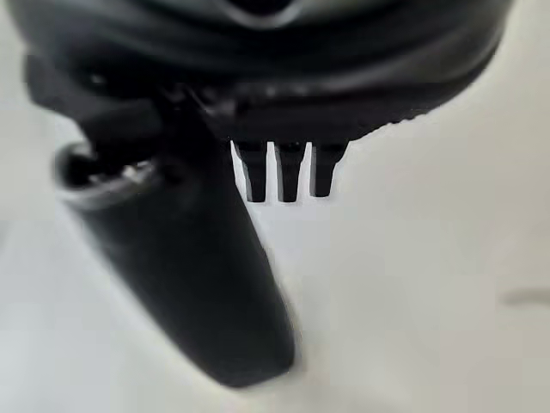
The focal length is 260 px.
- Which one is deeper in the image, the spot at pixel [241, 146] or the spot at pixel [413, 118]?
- the spot at pixel [413, 118]
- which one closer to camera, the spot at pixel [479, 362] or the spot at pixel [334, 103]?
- the spot at pixel [334, 103]
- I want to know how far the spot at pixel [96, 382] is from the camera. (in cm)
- 23.4cm
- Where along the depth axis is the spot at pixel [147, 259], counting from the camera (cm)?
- 8.0cm
